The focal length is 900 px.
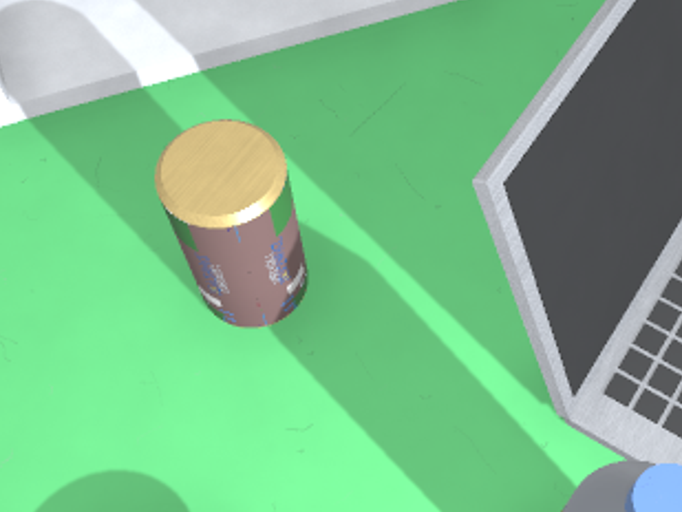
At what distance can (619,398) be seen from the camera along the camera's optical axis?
504 millimetres

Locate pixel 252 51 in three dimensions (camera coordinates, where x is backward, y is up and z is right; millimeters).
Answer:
(-661, 143, -60)

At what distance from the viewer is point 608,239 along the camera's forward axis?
1.565 feet

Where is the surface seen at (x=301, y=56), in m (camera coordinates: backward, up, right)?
(-0.663, 0.141, -0.027)

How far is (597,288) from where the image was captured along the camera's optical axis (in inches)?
19.00

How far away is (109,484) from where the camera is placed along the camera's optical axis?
1.683 ft

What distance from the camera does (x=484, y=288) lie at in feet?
1.839

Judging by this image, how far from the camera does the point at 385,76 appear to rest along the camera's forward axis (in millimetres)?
650

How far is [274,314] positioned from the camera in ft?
1.783

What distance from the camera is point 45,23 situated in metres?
0.668

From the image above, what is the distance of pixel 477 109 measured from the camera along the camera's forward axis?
0.631 meters
